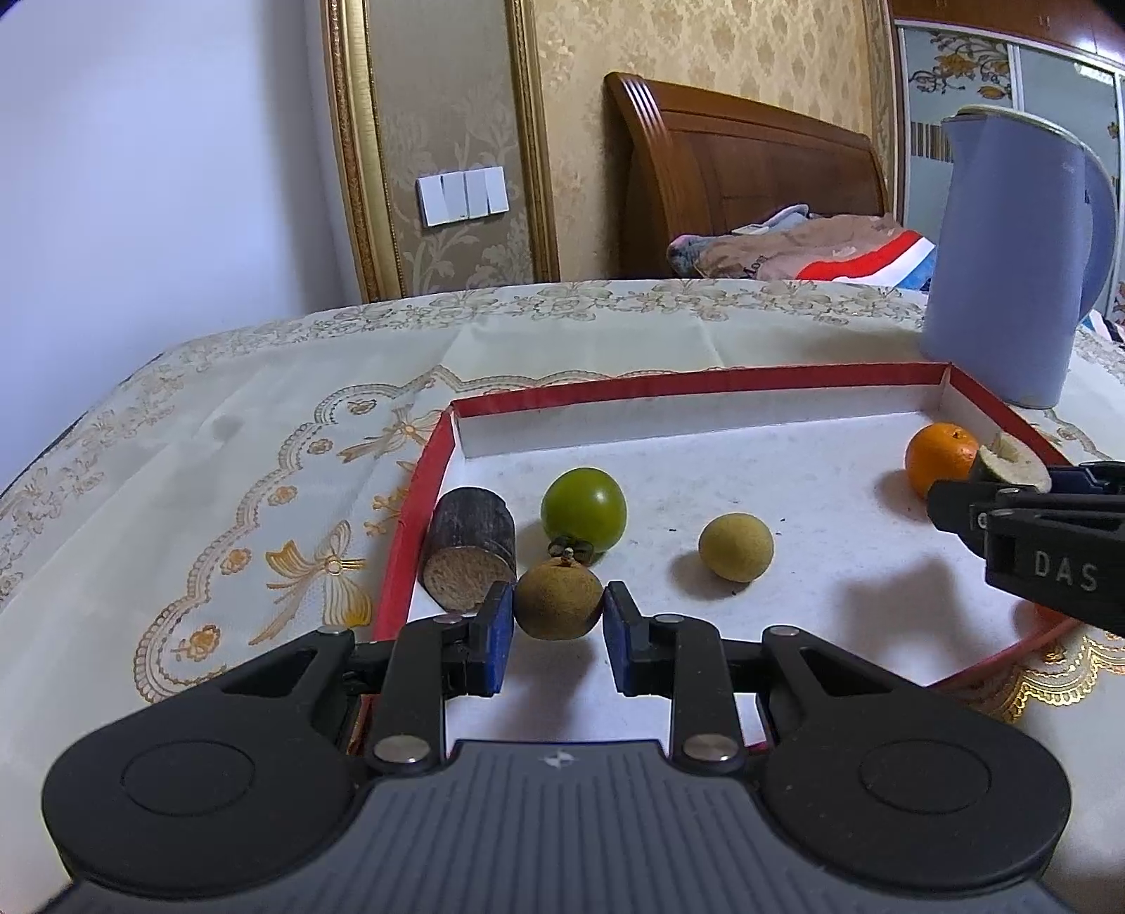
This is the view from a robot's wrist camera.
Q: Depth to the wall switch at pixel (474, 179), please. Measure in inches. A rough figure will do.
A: 33 in
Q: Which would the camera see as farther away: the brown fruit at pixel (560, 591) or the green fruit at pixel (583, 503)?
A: The green fruit
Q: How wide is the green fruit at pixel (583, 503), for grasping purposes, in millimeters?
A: 33 mm
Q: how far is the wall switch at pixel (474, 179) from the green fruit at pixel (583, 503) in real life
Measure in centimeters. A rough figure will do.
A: 84 cm
